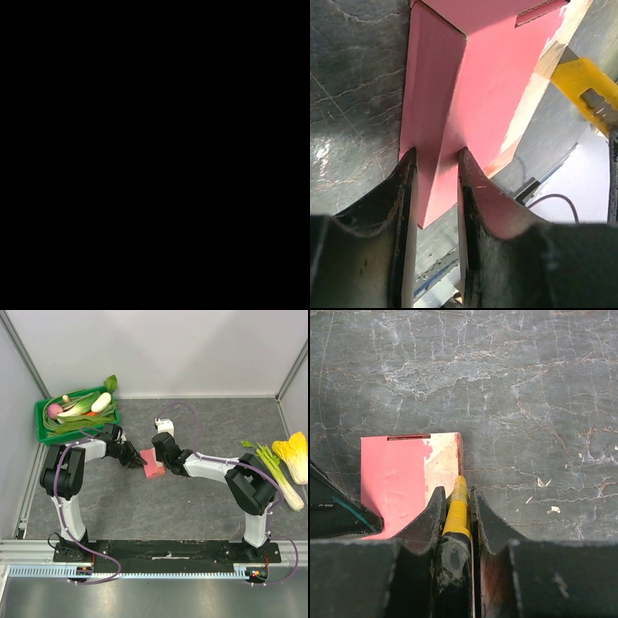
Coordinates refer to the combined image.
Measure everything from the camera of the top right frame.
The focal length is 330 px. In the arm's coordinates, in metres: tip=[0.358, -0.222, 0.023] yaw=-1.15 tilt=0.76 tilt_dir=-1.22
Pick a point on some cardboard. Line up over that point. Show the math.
Cardboard: pixel (479, 62)
Where the gripper would land: (437, 156)
Offset right in the image: about 0.010 m
Offset up in the image: about 0.057 m
Image right, in the arm's axes = (cos(yaw), sin(yaw)) = (cos(-1.15), sin(-1.15)) = (0.408, -0.913)
Image up, in the arm's axes = (-sin(yaw), cos(yaw)) = (0.913, 0.408)
Move = offset right * image right + offset up * image up = 0.010 * (0.408, -0.913) + 0.057 * (0.913, 0.408) = (0.056, 0.014) m
Goal = tip + move = (0.358, -0.222) + (0.056, 0.014) = (0.414, -0.208) m
Distance to move = sqrt(0.056^2 + 0.014^2) = 0.058 m
Already lined up (within 0.02 m)? 0.058 >= 0.02, so no
